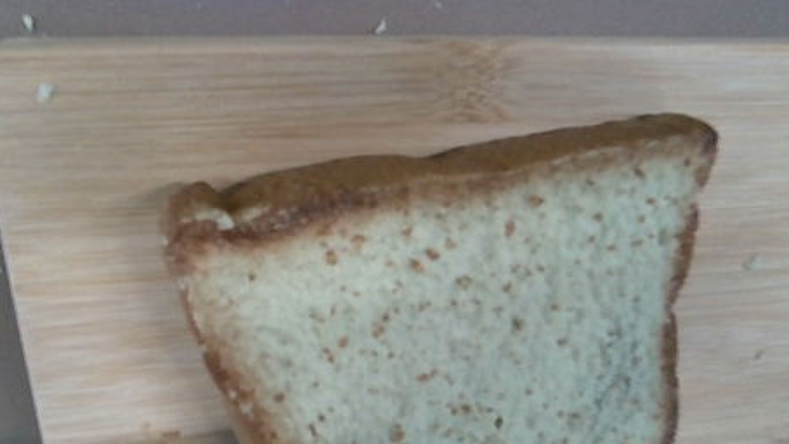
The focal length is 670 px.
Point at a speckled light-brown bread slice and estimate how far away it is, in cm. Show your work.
Pixel: (444, 325)
Opposite edges: (230, 416), (675, 353)
Apparent size = √((675 − 230)² + (416 − 353)²) = 449 px
Real size ≈ 9.9 cm
Depth = focal length × real size ÷ apparent size = 670 × 9.9 ÷ 449 = 14.8 cm
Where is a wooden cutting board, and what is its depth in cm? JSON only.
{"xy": [91, 124], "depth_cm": 13.0}
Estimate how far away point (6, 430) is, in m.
0.17
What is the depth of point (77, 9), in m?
0.13
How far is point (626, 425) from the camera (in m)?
0.16
